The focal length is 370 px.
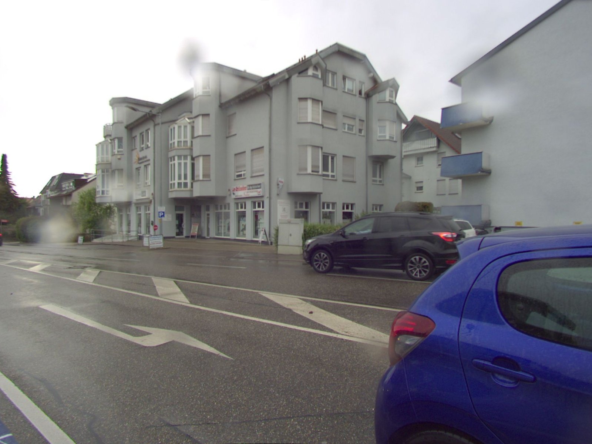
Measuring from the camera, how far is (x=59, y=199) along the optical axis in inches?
2425

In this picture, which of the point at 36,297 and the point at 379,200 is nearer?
the point at 36,297

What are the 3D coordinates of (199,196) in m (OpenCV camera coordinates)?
(-6.74, -1.72, 25.25)

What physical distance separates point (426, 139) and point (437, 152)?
8.85 ft

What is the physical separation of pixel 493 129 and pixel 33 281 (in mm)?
21428

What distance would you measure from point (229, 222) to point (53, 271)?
1503 centimetres

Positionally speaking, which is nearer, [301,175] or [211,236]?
[301,175]

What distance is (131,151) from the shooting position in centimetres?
3182

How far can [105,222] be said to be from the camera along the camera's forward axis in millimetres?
39235

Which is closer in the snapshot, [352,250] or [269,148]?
[352,250]

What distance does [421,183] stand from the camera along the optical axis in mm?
40827

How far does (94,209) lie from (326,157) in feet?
87.4

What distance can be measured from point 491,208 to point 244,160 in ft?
48.1

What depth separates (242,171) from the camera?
2455 cm

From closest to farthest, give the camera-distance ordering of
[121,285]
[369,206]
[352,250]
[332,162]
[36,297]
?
[36,297] < [121,285] < [352,250] < [332,162] < [369,206]

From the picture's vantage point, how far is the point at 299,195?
23.3 meters

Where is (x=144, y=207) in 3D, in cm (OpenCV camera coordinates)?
(-1258, -116, 2967)

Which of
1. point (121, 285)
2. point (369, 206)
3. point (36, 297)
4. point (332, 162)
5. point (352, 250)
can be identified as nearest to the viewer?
point (36, 297)

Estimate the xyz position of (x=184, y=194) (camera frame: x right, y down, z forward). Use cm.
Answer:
(-825, -197, 2655)

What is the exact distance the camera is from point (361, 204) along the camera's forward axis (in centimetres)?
2752

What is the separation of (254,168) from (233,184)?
8.37 ft

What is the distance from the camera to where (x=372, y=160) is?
28.2m

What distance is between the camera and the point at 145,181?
29692 mm
